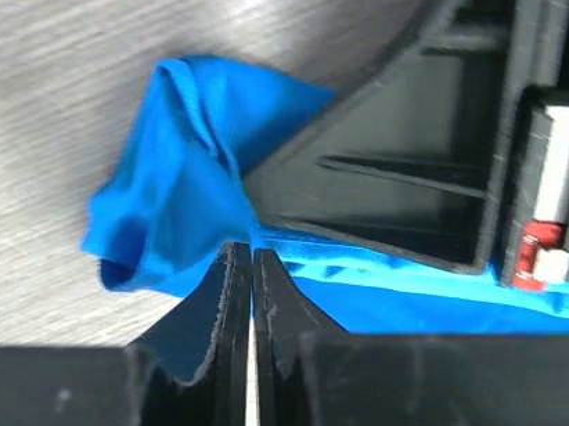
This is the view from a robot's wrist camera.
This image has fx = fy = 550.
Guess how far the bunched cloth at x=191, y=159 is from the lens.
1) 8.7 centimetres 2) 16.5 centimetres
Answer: 2
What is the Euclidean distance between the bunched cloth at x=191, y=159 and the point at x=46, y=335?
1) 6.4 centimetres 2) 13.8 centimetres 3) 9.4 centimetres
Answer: 3
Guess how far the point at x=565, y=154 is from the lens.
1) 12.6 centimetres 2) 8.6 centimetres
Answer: 1
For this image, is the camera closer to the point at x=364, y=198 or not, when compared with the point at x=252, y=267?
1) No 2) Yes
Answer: 1
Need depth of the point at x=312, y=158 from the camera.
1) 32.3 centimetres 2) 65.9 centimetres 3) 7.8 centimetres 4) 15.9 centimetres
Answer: 4
